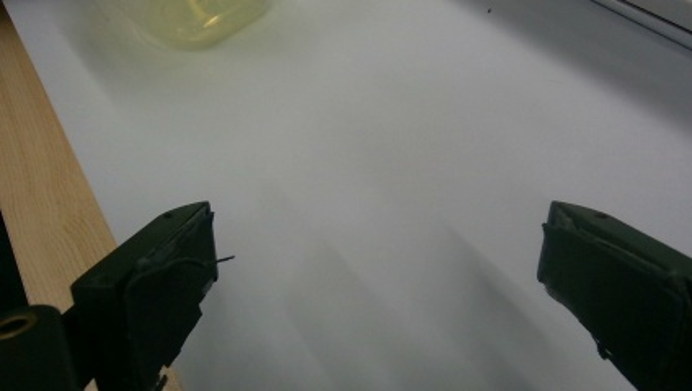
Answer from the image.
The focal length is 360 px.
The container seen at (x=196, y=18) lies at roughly 19.5 cm from the camera.
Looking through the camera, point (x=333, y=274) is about 12.6 cm away.
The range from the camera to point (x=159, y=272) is 6.5 cm.
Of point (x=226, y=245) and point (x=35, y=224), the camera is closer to point (x=226, y=245).
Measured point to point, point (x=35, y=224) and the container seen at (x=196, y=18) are 13.1 cm apart.
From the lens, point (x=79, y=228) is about 16.0 cm away.
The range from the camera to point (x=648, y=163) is 13.7 cm.
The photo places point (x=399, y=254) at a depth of 12.8 cm.
